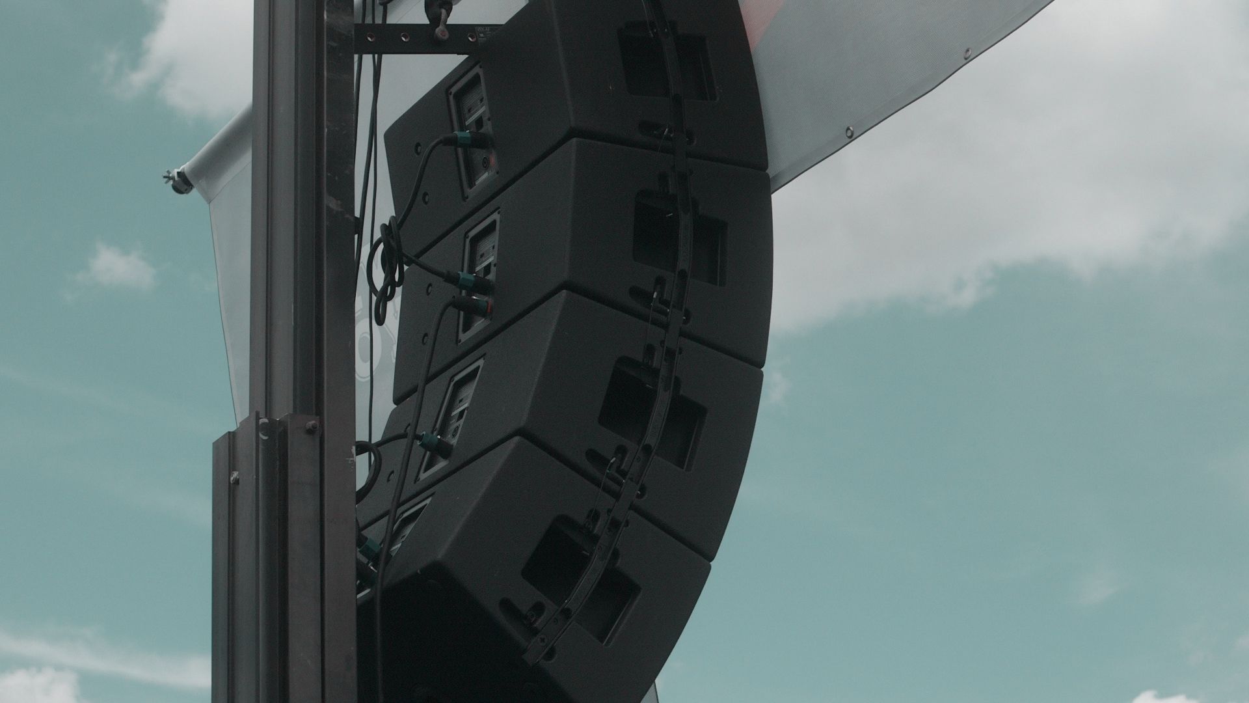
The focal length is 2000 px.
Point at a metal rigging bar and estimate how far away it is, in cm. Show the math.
Location: (421, 39)
Edge pixels: (356, 39), (497, 30)
Apparent span = √((497 − 356)² + (39 − 30)²) = 141 px
True span ≈ 27.5 cm
Distance = focal length × true span / apparent span = 2000 × 27.5 / 141 = 390.1 cm
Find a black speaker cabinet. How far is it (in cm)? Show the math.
Location: (590, 415)
Edge pixels: (402, 404), (751, 431)
Apparent span = √((751 − 402)² + (431 − 404)²) = 350 px
True span ≈ 66.2 cm
Distance = focal length × true span / apparent span = 2000 × 66.2 / 350 = 378.3 cm
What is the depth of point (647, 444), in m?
3.756
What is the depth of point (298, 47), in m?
3.460
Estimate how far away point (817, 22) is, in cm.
416.9
